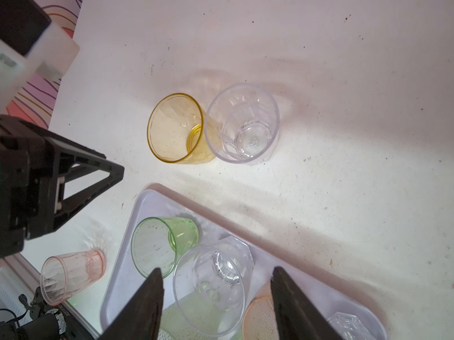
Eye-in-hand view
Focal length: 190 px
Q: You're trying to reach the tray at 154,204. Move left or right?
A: Left
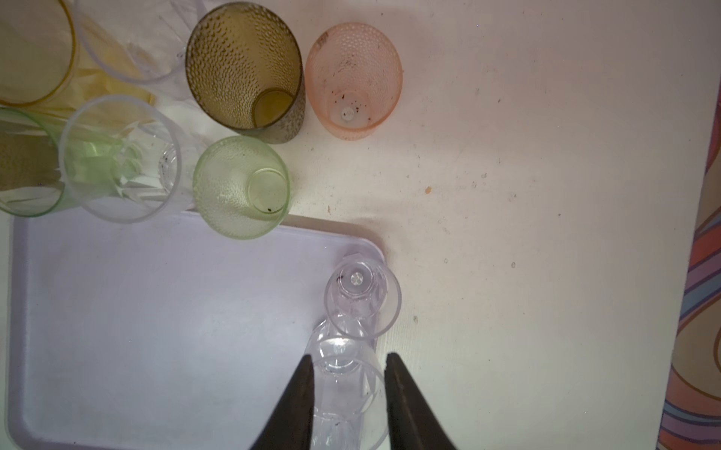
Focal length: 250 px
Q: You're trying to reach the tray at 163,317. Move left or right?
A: Left
